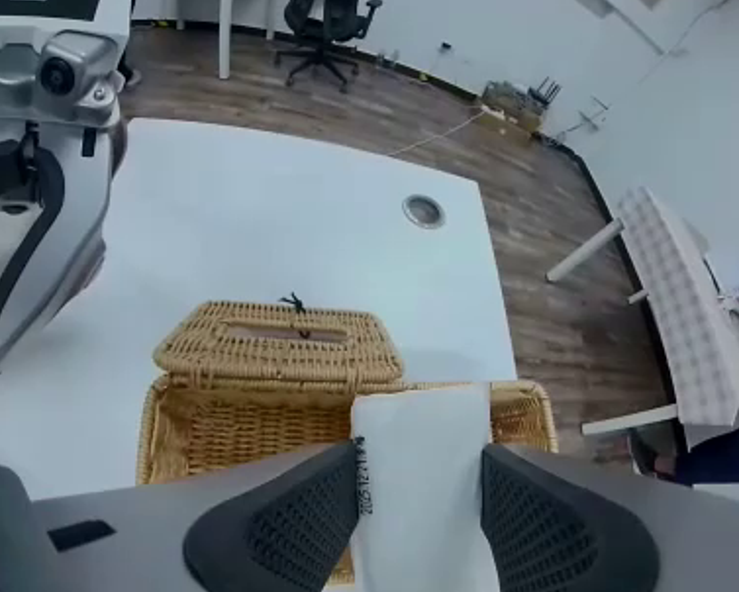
dist the spot at pixel (453, 469) to the box at (275, 347)? Tell me briefly.
Approximately 0.17 m.
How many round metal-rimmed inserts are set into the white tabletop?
There is one round insert in the tabletop.
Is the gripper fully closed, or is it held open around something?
Held open around something
Guess how far the tissue pack at (418, 481) is from the lens. Tell me briefly.
The camera is 0.09 m from the tissue pack at (418, 481).
Compute the depth of the box at (275, 347) in camera coordinates. Tell me briefly.
Around 0.22 m.
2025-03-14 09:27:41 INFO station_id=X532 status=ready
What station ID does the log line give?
The station ID in the log line is X532.
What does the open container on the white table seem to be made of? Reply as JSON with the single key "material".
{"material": "wicker"}
